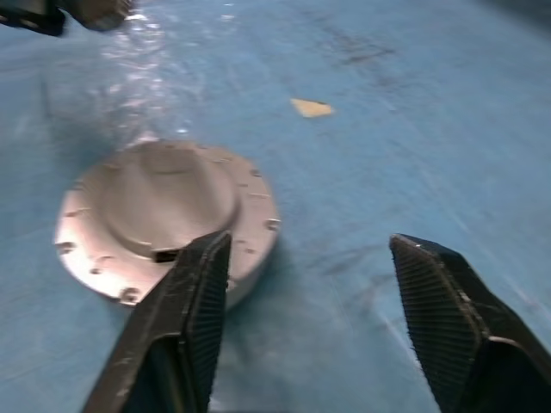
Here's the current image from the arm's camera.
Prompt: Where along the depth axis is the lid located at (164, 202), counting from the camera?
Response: About 0.149 m

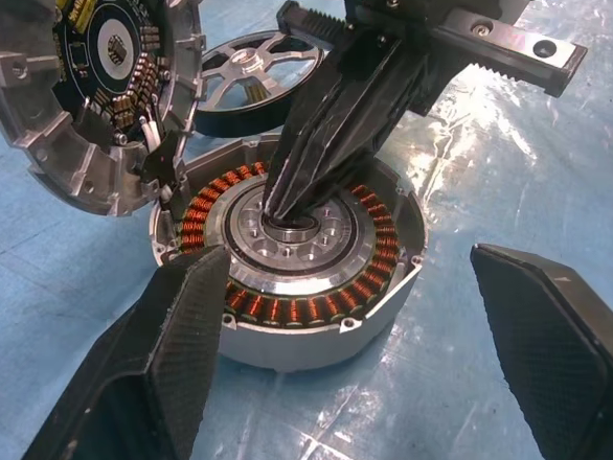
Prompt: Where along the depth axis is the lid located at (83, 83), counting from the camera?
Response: About 0.100 m

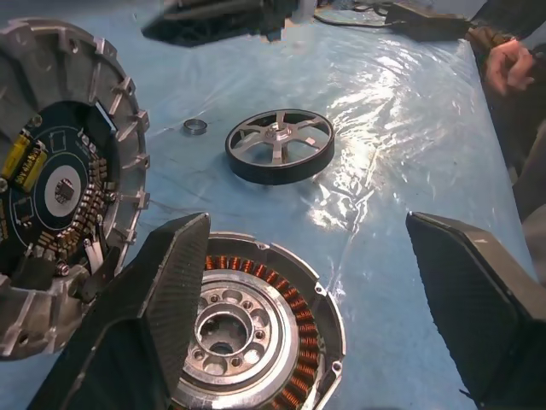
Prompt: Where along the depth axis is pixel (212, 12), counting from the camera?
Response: About 0.209 m

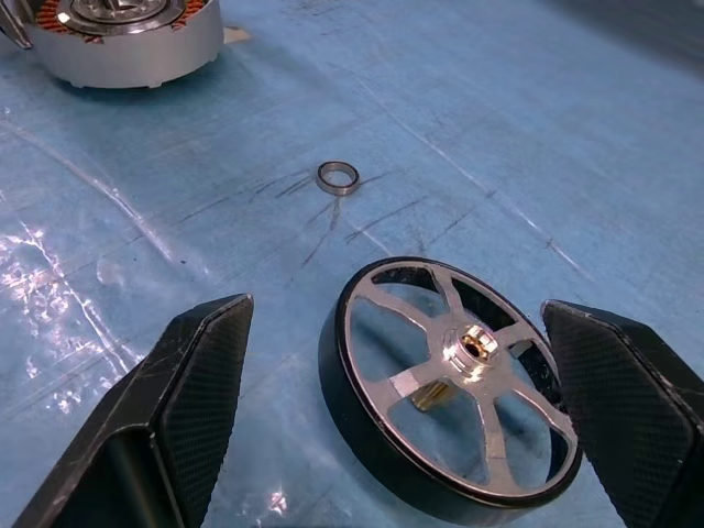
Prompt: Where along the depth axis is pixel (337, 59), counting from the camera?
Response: About 0.263 m

